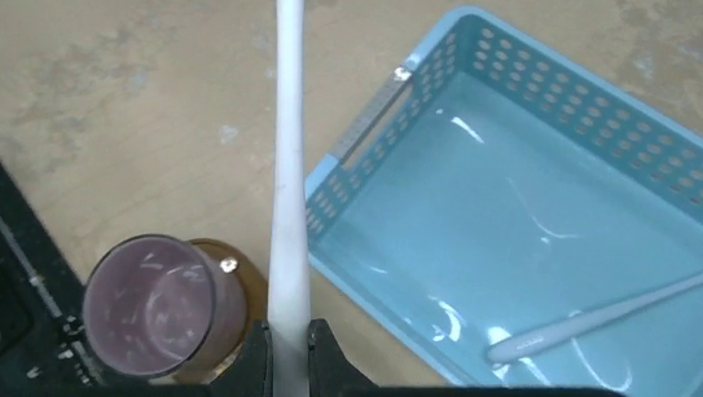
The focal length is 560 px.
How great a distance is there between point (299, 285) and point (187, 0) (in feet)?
1.516

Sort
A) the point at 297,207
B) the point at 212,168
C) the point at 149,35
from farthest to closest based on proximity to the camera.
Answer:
the point at 149,35, the point at 212,168, the point at 297,207

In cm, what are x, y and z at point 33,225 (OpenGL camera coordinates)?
(-29.3, -2.5, -49.3)

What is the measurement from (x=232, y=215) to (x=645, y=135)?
0.309 meters

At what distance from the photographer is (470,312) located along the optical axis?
42.7cm

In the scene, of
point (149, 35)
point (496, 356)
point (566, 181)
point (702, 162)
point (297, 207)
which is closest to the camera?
point (297, 207)

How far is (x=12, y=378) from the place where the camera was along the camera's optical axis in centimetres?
45.2

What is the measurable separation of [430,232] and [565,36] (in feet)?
0.647

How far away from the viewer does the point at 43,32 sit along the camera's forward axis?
1.759 feet

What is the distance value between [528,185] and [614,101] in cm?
9.4

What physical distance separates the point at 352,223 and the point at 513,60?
171mm

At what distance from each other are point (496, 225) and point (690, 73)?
0.193 m

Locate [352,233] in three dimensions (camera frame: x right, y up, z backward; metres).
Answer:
(0.000, -0.028, -0.451)

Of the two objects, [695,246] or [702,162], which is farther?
[695,246]

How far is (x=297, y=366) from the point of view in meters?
0.132

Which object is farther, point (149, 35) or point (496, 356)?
point (149, 35)

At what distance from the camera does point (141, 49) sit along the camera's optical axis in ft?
1.696

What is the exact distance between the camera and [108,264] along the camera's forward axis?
0.353 metres

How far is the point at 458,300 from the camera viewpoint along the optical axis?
43.0cm

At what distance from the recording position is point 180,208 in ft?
1.558

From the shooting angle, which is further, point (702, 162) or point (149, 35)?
point (149, 35)

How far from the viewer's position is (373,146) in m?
0.418

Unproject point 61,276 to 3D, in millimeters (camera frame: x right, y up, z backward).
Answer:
(-257, -69, -478)
